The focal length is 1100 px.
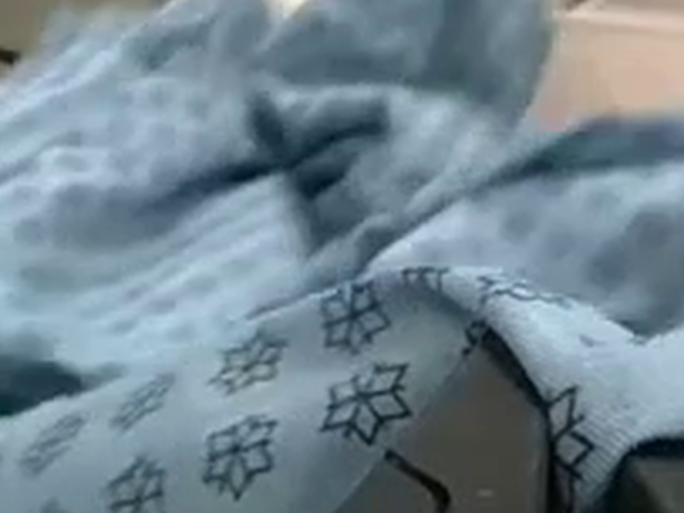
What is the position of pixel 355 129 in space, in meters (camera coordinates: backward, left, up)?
(-0.398, -0.006, 0.046)

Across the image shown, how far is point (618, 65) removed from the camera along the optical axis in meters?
0.471

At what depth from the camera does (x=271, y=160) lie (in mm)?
409

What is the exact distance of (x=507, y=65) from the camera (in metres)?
0.411

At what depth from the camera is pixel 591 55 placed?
0.476 m

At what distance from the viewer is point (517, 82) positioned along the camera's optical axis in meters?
0.411

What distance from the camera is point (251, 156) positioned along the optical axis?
1.341ft

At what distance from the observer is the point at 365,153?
38.8 cm

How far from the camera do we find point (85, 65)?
436mm

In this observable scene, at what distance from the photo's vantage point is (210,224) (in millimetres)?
387
